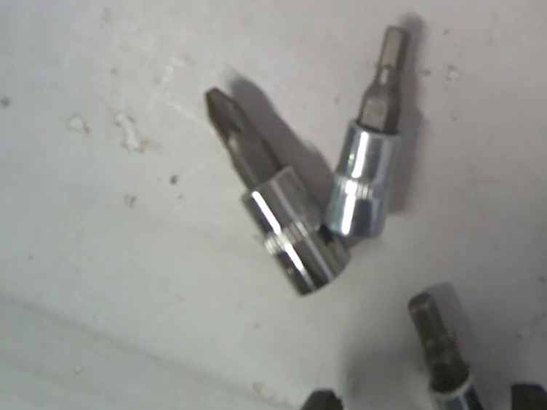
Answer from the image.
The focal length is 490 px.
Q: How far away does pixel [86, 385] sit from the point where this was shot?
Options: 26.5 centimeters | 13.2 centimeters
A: 13.2 centimeters
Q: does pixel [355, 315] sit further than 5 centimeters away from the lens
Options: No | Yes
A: Yes
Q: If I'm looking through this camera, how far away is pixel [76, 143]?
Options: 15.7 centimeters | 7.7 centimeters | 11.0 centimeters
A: 11.0 centimeters
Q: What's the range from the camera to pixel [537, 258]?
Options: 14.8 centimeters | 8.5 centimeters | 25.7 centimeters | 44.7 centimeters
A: 8.5 centimeters
